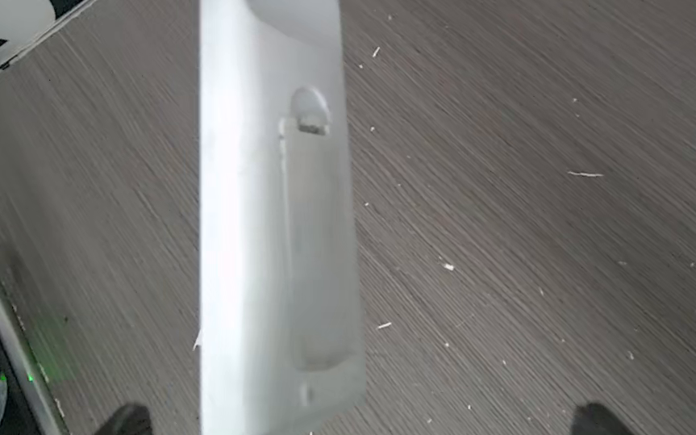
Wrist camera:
Work out how far the point at (274,1) is from the long battery bay panel seen at (316,235).
(a) 143 millimetres
(b) 94 millimetres
(c) 217 millimetres
(d) 62 millimetres
d
Tell me the distance from the viewpoint to the long battery bay panel seen at (316,235).
(a) 148 millimetres
(b) 102 millimetres
a
In this picture, how far from the camera is the point at (423,304)?
(a) 80 millimetres
(b) 381 millimetres
(c) 175 millimetres
b
Could you estimate how far the point at (462,254) is from the camera?
(a) 214 millimetres
(b) 385 millimetres
(c) 119 millimetres
b
From this vantage point, how far off is the point at (231,350)?
(a) 77 millimetres
(b) 45 millimetres
(c) 133 millimetres
(d) 227 millimetres
c
What's the distance from my viewpoint to the point at (389,202)?
(a) 405 millimetres
(b) 815 millimetres
(c) 1639 millimetres
a
Estimate the camera's range to the point at (335,50).
(a) 163 millimetres
(b) 235 millimetres
(c) 338 millimetres
(d) 113 millimetres
a
What's the distance to the point at (274,1) from the camera position?
(a) 86 millimetres
(b) 146 millimetres
b
